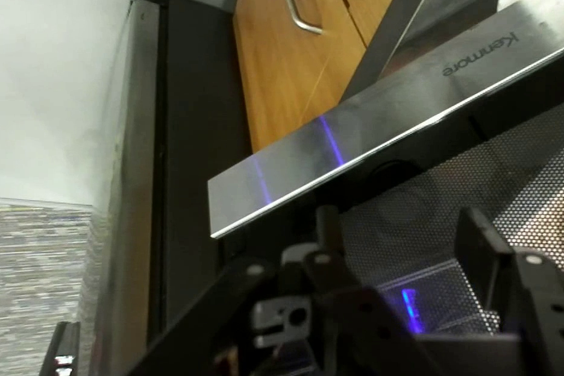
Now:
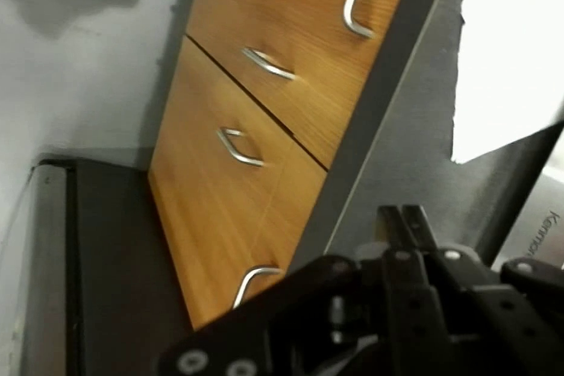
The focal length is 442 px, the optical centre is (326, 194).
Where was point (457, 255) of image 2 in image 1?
on the gripper
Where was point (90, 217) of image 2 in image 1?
[180, 57]
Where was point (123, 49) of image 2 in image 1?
out of view
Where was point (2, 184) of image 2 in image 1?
[106, 14]
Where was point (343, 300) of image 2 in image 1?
on the gripper
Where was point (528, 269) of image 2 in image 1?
on the gripper
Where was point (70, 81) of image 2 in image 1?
out of view
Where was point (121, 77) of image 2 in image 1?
out of view
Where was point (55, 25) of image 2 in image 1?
out of view
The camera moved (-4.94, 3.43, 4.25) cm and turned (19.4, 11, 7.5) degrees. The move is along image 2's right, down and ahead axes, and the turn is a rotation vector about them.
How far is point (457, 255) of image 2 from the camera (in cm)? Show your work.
In image 1: it moves with the camera, so can't triangulate
Depth ≈ 12.8 cm
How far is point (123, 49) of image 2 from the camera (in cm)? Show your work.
In image 1: out of view, so can't triangulate
Depth ≈ 110.6 cm
